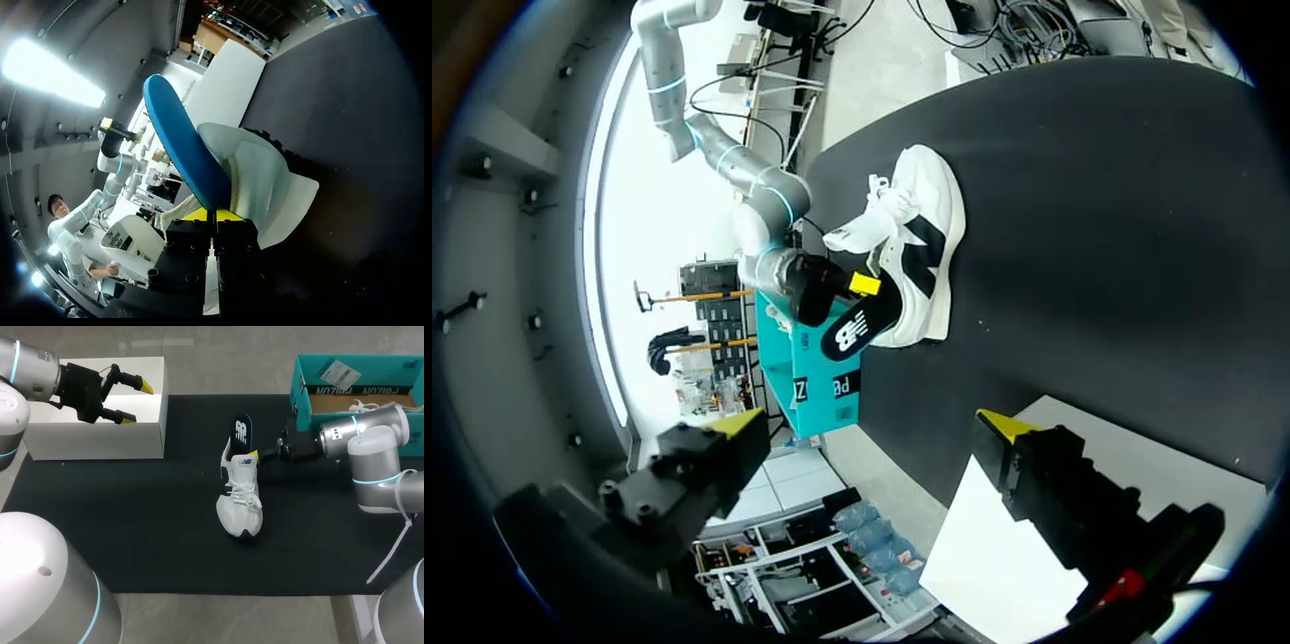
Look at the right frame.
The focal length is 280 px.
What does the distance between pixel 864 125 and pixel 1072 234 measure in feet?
6.803

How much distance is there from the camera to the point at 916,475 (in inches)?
19.59

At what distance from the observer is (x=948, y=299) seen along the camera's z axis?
0.385 metres

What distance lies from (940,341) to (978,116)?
0.335 meters

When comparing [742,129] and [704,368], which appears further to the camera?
[704,368]

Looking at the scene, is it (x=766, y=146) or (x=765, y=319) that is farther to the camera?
(x=766, y=146)

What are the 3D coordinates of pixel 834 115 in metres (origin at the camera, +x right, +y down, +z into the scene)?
(-0.304, -1.864, 2.135)

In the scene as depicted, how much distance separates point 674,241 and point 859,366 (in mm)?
3037

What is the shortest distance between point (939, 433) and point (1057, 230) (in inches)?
14.02

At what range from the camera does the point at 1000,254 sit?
0.310 m

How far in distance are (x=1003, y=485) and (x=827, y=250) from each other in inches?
27.27

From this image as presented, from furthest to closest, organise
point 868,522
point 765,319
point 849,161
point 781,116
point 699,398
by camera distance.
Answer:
point 699,398 > point 781,116 > point 868,522 > point 765,319 > point 849,161

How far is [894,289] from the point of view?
36.5 cm

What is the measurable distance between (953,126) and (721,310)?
9.378 ft

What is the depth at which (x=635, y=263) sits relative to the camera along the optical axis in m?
2.361

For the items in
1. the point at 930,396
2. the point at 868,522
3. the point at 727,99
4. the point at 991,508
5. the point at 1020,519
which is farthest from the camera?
the point at 727,99

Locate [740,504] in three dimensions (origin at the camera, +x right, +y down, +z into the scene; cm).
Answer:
(-138.2, 205.9, 234.9)

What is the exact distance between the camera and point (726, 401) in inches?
127.27

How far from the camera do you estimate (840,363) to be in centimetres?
60.1

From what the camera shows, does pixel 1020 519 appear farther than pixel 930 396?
No

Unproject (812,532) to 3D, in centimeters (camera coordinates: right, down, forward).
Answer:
(-56.8, 223.1, 221.4)

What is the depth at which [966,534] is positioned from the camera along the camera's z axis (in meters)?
0.201

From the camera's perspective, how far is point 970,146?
315 mm
